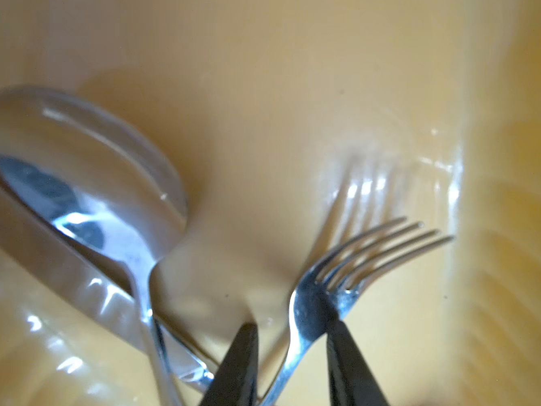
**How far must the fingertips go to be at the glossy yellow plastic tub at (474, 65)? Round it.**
about 4 inches

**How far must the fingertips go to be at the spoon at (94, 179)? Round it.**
about 3 inches

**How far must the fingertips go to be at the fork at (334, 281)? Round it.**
about 1 inch

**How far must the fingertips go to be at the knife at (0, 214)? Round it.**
about 3 inches

